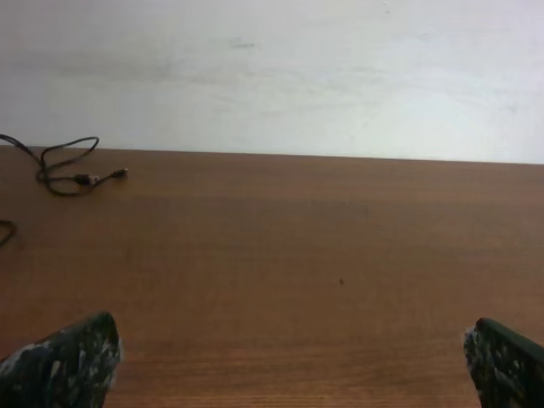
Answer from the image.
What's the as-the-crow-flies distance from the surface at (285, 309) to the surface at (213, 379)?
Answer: Looks like 0.086 m.
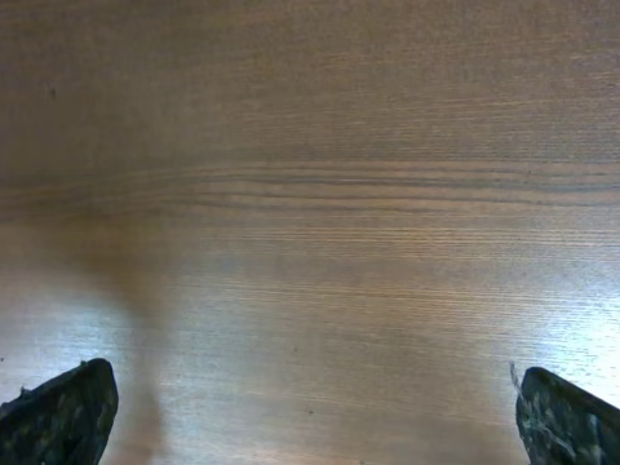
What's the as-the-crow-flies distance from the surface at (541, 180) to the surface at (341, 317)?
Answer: Looks like 0.179 m.
